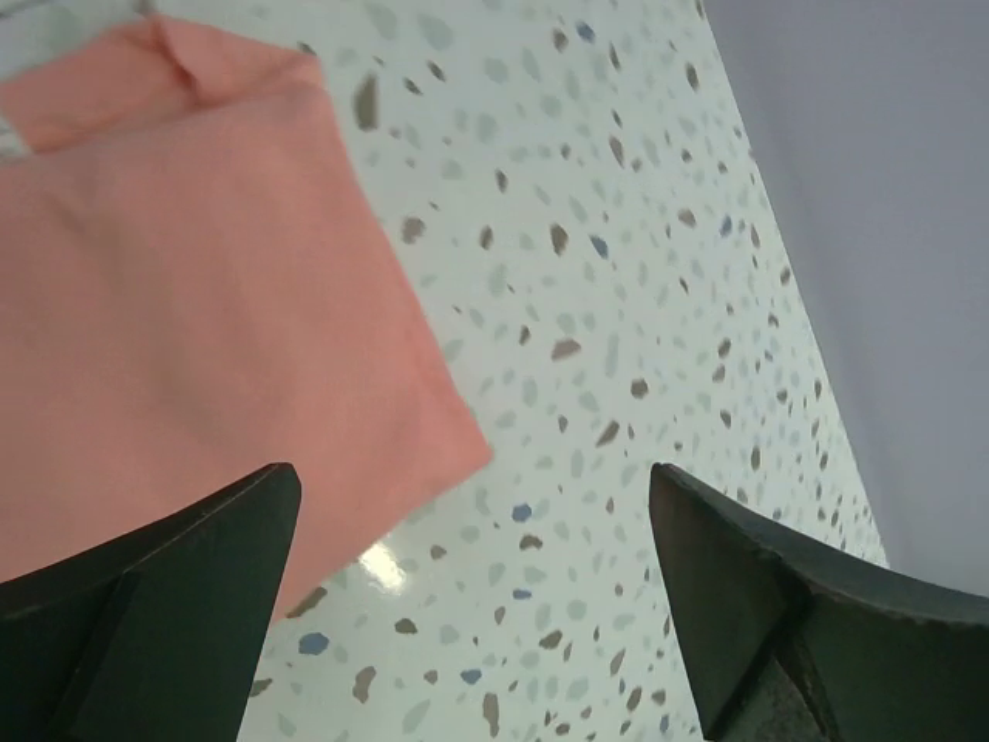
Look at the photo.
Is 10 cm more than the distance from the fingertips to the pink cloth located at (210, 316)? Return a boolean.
False
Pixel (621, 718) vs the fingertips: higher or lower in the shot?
Lower
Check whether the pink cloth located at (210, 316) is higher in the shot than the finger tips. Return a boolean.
True
